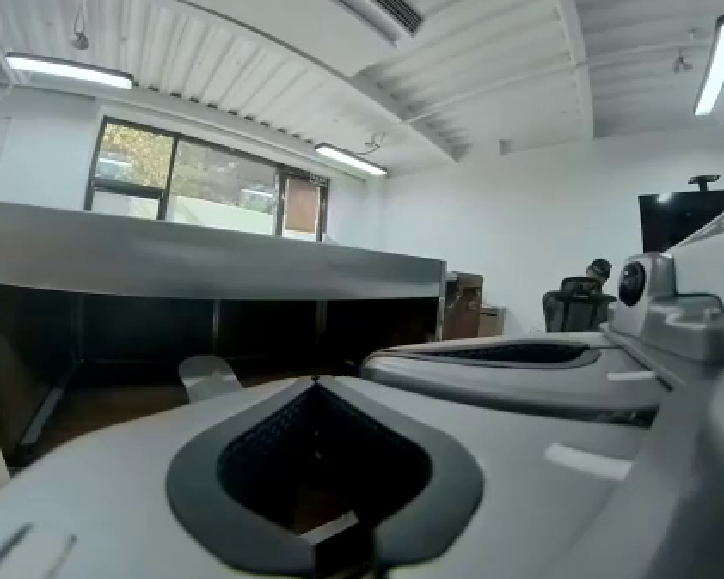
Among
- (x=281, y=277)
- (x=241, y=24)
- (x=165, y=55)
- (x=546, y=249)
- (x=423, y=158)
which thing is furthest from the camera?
(x=423, y=158)

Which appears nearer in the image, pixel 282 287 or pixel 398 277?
pixel 282 287

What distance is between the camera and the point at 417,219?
155.13 inches

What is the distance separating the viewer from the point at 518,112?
2.36 metres

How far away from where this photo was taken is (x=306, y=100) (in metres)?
2.33

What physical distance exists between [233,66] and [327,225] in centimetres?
271.5

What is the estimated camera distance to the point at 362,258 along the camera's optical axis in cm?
39.0

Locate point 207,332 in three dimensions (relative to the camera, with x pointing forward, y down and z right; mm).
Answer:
(623, 128, -412)

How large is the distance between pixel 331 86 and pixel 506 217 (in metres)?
2.58

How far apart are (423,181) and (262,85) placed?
8.951 feet

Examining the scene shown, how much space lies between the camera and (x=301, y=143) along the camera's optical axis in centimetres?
325.8

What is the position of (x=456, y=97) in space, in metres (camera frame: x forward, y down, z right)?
(2.222, -1.915, 1.060)

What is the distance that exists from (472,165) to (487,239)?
1.08m

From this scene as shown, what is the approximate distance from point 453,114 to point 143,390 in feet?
11.24

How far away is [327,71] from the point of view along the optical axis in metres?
1.67

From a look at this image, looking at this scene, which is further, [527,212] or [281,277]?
[527,212]

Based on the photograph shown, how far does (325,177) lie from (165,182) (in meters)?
2.52

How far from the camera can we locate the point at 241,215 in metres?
3.19

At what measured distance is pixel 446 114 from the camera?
2.56 metres

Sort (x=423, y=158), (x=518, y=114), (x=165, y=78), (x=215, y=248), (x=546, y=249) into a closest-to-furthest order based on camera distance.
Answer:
(x=215, y=248) → (x=165, y=78) → (x=518, y=114) → (x=546, y=249) → (x=423, y=158)

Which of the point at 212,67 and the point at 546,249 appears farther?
the point at 546,249

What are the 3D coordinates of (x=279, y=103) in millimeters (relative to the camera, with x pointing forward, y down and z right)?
(2364, -2102, -867)

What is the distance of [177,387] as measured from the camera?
440mm
